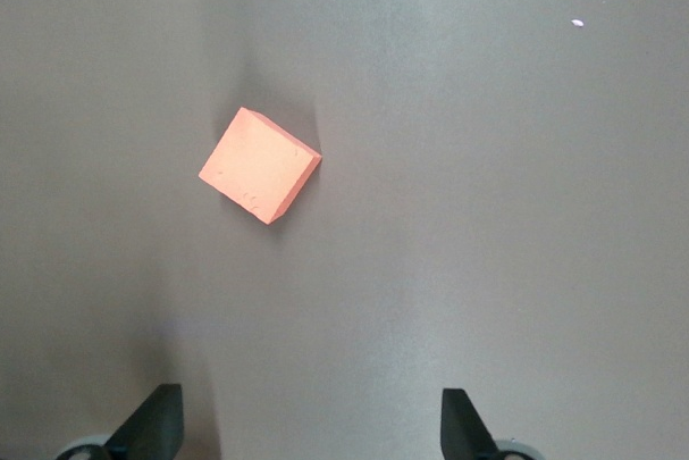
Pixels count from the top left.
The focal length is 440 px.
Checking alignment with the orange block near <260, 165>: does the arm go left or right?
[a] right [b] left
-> b
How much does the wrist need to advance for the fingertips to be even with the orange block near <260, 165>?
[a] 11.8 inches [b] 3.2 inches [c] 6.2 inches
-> c
